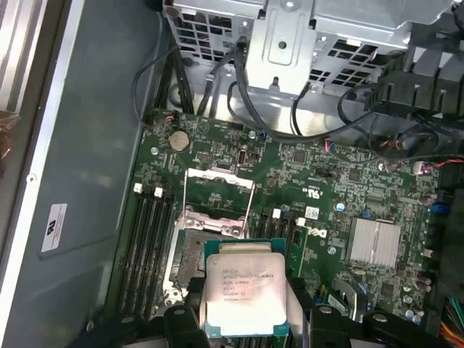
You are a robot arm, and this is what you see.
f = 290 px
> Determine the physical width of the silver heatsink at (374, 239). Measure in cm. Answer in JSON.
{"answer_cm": 4.6}
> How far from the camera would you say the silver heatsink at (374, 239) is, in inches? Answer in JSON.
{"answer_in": 10.9}
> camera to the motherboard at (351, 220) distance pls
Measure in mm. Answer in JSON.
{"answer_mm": 287}
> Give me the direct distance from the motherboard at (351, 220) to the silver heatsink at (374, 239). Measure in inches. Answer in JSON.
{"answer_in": 1.0}
